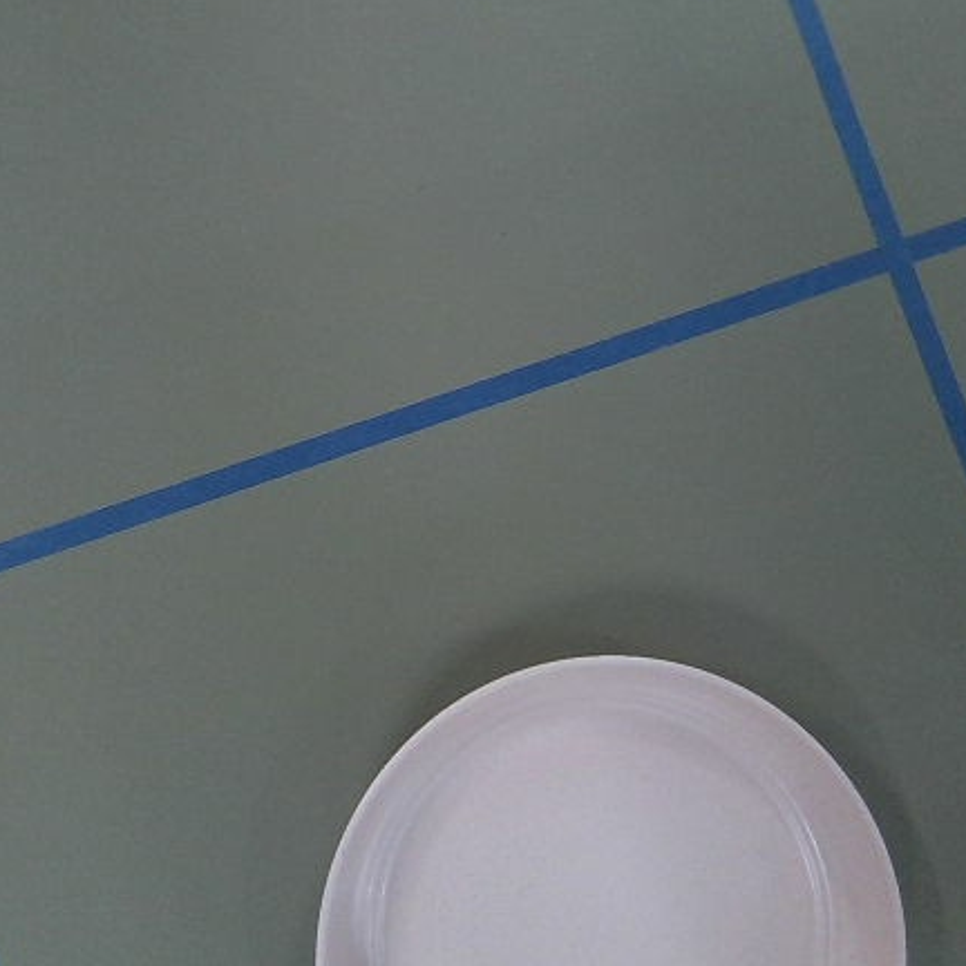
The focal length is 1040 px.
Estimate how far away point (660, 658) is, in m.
0.386
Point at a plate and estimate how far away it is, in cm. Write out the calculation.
Pixel: (602, 810)
Edges: (356, 811), (866, 811)
Apparent span = 866 − 356 = 510 px
Real span ≈ 17.7 cm
Distance = focal length × real span / apparent span = 1040 × 17.7 / 510 = 36.1 cm
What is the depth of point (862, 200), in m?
0.400
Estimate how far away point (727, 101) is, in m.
0.401
